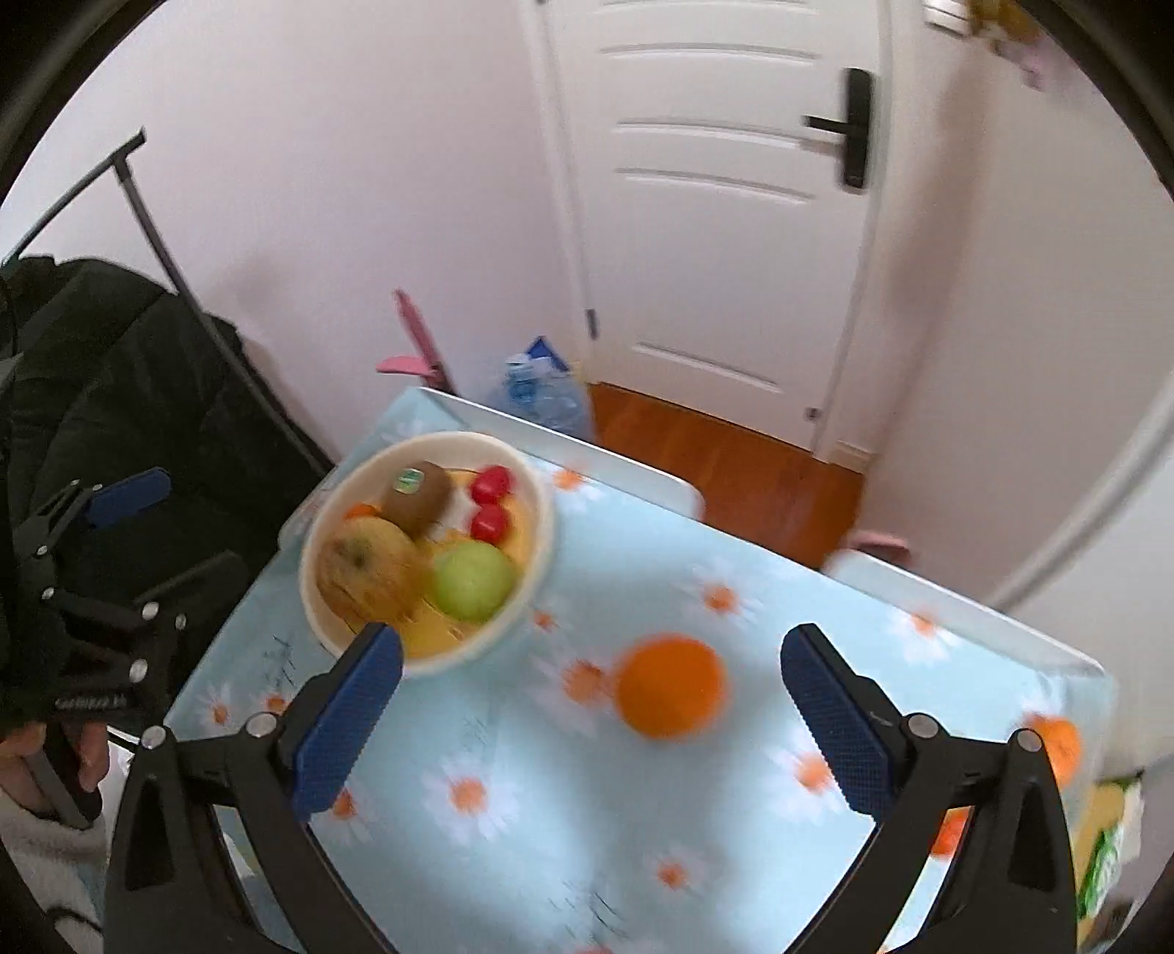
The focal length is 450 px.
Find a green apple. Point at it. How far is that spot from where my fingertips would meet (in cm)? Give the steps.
Where the fingertips would meet: at (592, 624), depth ~ 12.9 cm
Green apple: at (475, 577), depth ~ 25.2 cm
Ahead = object depth - fingertip depth = 25.2 - 12.9 = 12.3 cm
Right of the fingertips ~ -6.7 cm
Down from the fingertips ~ 0.8 cm
Distance = sqrt(ahead**2 + right**2 + down**2) = sqrt(12.3**2 + (-6.7)**2 + 0.8**2) = 14.0 cm
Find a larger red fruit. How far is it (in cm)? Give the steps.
Pixel: (491, 485)
Opposite edges: (475, 501), (507, 469)
Size in the image = sqrt((507 - 475)**2 + (501 - 469)**2) = 45 px
Real size ~ 3.3 cm
Depth = focal length * real size / size in the image = 450 * 3.3 / 45 = 33.0 cm
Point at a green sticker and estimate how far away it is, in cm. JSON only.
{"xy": [409, 478], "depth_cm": 31.4}
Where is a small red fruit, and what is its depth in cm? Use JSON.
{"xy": [491, 521], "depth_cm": 30.2}
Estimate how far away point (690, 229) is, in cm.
93.8
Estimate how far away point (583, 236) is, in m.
1.105
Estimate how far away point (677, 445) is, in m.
1.354
